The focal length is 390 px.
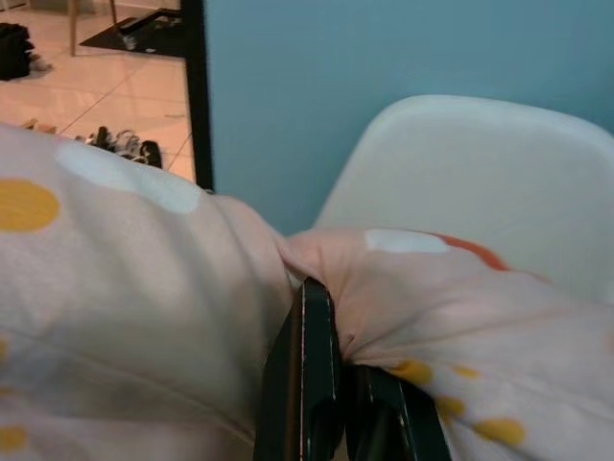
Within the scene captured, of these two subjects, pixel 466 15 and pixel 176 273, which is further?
pixel 466 15

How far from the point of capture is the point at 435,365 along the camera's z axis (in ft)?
0.23

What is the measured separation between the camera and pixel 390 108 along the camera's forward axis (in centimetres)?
39.3

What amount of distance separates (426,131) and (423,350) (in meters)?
0.35

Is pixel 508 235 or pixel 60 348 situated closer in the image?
pixel 60 348

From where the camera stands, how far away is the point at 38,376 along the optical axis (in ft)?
0.22

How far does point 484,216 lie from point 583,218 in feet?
0.29

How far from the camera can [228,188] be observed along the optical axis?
0.49 metres

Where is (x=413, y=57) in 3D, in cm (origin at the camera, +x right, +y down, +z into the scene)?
(9.7, -16.2, 36.7)

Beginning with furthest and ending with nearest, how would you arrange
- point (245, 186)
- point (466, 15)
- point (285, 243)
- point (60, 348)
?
point (245, 186) > point (466, 15) > point (285, 243) > point (60, 348)

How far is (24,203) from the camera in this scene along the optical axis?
72mm

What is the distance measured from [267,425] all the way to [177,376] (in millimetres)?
20

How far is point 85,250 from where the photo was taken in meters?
0.07

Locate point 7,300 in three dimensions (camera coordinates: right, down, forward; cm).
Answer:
(-5.0, 1.2, 6.4)

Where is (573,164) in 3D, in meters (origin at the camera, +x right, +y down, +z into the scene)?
(0.245, -0.060, 0.363)

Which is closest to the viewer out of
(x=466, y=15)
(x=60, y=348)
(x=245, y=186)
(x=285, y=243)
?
(x=60, y=348)

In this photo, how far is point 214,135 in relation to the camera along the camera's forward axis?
450 mm

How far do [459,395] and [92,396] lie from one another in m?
0.07

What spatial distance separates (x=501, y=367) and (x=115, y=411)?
0.233 feet

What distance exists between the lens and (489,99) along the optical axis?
38.0cm

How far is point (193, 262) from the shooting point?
89 mm

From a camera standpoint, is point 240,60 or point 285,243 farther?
point 240,60

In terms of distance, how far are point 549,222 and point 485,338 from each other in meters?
0.37
